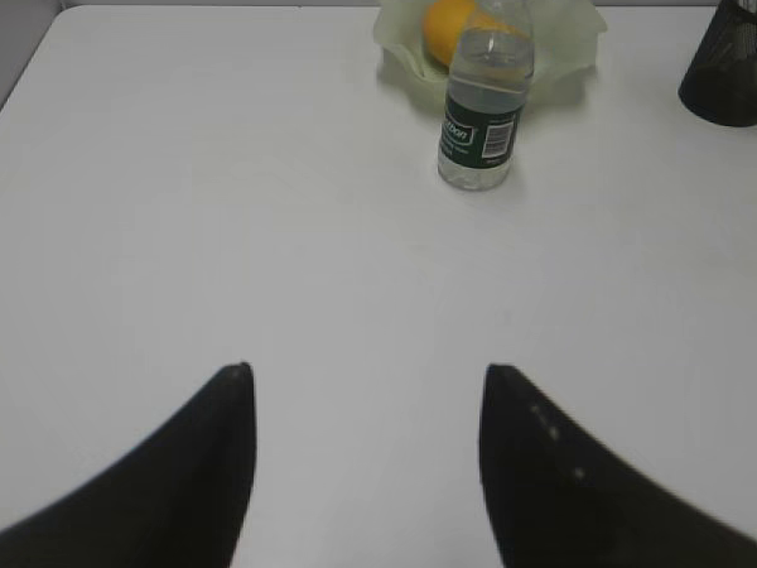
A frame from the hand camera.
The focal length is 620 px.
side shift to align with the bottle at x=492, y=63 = Right by 3.5 inches.
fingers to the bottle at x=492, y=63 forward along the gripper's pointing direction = 13.2 inches.
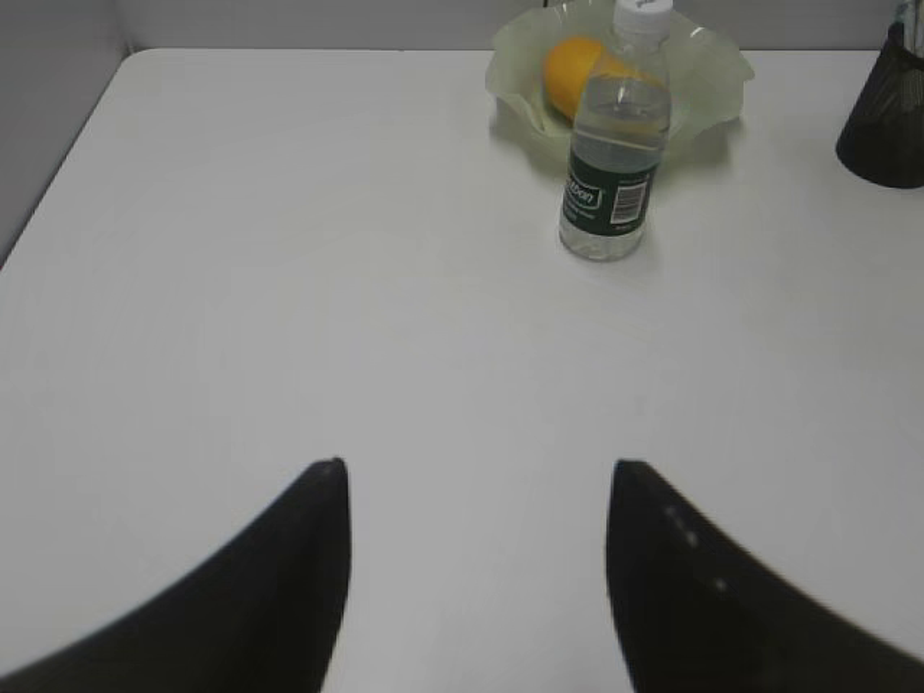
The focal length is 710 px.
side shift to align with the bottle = Right by 3.6 inches.
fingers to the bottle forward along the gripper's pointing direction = 13.2 inches.
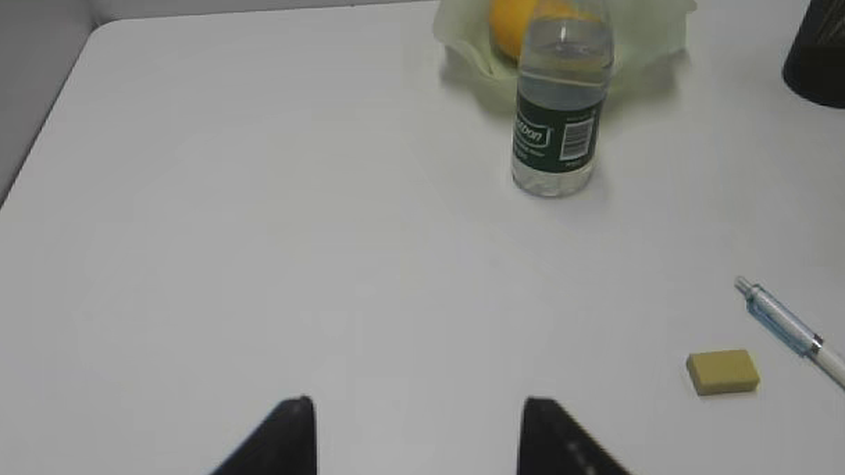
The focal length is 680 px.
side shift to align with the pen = Right by 8.4 inches.
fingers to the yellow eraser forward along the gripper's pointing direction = 9.3 inches.
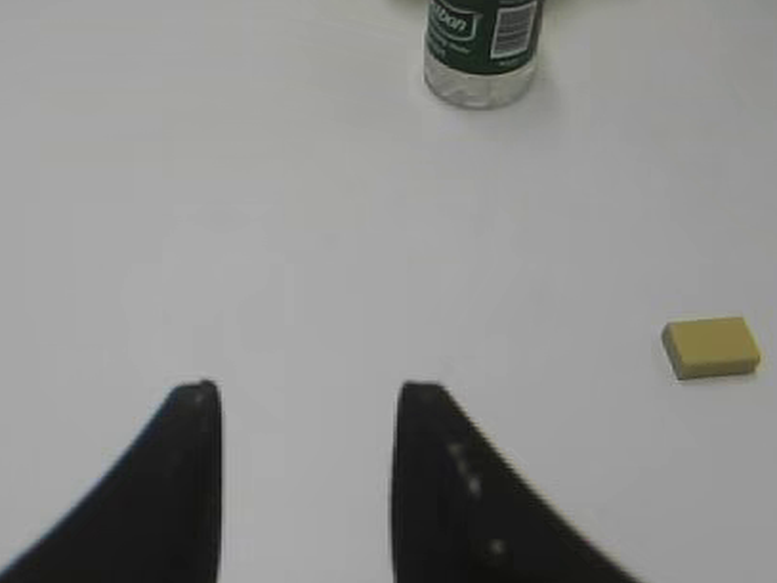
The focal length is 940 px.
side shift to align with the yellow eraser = Right by 6.5 inches.
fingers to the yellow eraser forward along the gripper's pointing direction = 9.5 inches.
